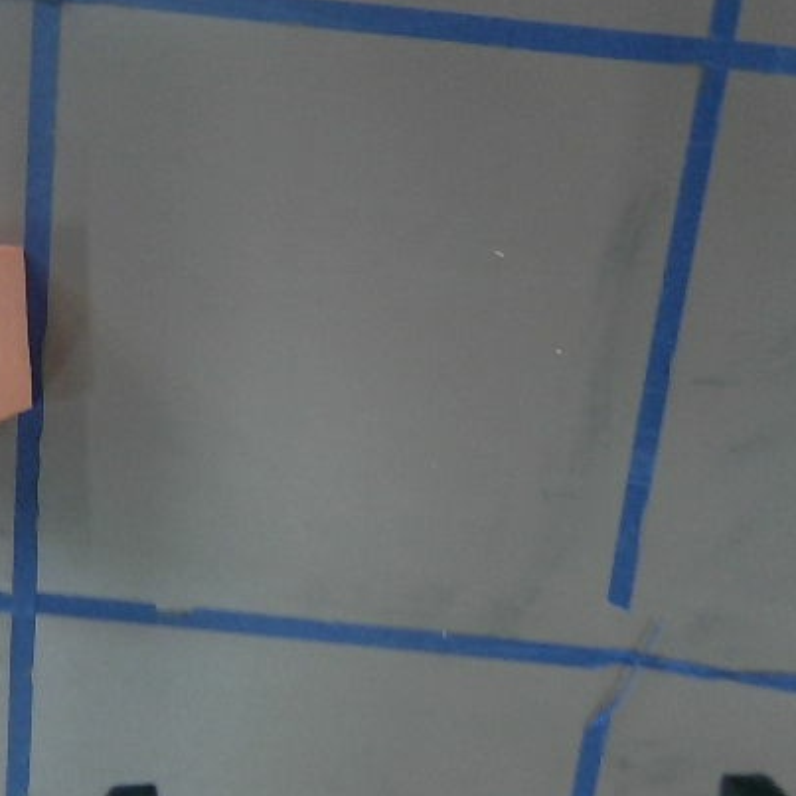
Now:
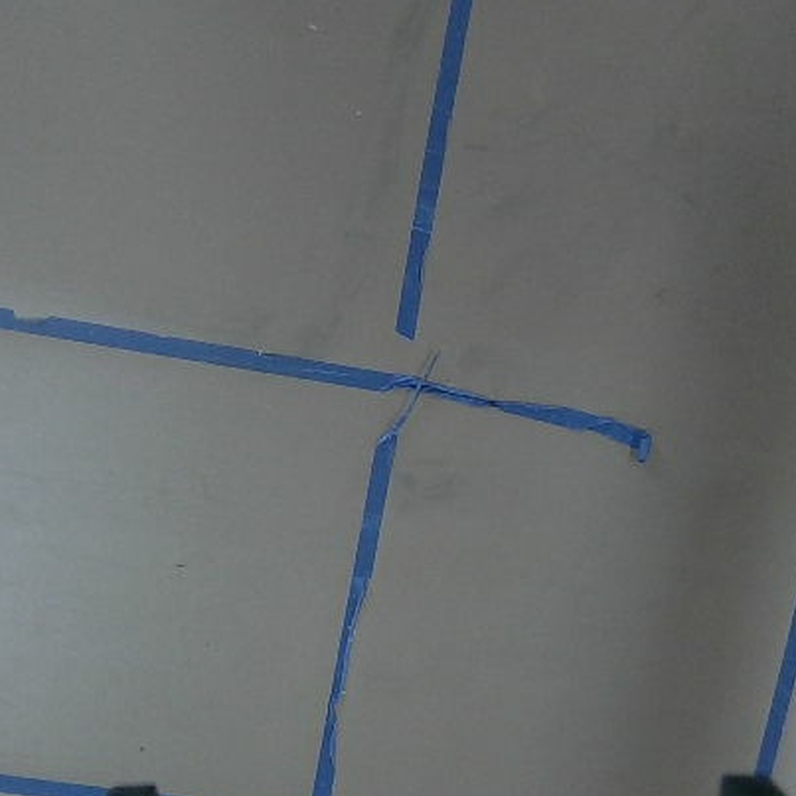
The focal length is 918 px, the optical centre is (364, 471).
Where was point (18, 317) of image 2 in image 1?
[160, 610]
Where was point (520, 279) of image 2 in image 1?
[762, 532]
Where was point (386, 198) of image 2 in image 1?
[593, 449]
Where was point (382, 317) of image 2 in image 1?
[590, 585]
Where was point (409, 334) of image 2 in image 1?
[624, 603]
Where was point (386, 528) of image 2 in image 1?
out of view
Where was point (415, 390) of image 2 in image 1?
[632, 665]
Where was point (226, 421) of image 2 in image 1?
[406, 711]
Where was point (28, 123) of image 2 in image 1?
[157, 393]
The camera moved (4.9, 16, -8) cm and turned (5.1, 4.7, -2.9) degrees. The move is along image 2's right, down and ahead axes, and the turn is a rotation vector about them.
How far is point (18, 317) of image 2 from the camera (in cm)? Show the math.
In image 1: (160, 610)
Lens distortion: small
Corrected for the turn = (160, 610) rotated by (-5.1, -4.7, 2.9) degrees = (66, 686)
Parallax in y = 686 − 317 = 369 px
Pixels from centre = 686 − 471 = 215 px
Depth = (focal length × move down − pixels from centre × move ahead) ÷ parallax = (918 × 16 − 215 × (-8)) ÷ 369 = (14688 − (-1720)) ÷ 369 = 16408 ÷ 369 = 44.5 cm
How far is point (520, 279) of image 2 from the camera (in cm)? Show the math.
In image 1: (762, 532)
Lens distortion: small
Corrected for the turn = (762, 532) rotated by (-5.1, -4.7, 2.9) degrees = (674, 629)
Parallax in y = 629 − 279 = 350 px
Pixels from centre = 629 − 471 = 158 px
Depth = (focal length × move down − pixels from centre × move ahead) ÷ parallax = (918 × 16 − 158 × (-8)) ÷ 350 = (14688 − (-1264)) ÷ 350 = 15952 ÷ 350 = 45.6 cm
